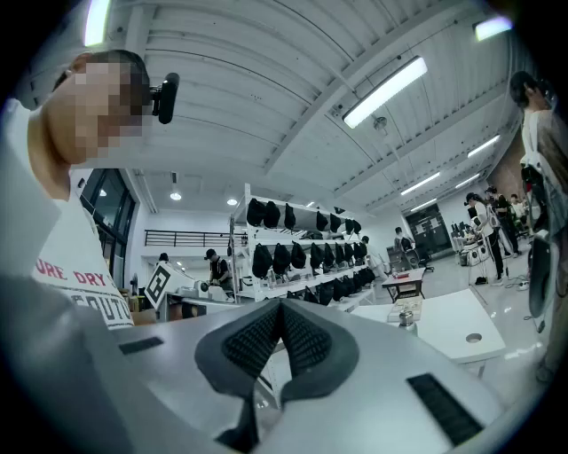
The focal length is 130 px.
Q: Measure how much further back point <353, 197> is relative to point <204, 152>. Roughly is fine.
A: Looks like 2.0 m.
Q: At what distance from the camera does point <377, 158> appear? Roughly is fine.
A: 2.2 m, roughly.
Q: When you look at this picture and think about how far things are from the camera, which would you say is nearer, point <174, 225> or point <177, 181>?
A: point <177, 181>
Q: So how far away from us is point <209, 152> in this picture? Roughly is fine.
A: Roughly 1.6 m.
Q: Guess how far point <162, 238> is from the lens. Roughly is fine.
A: Point <162, 238> sits about 4.6 m away.
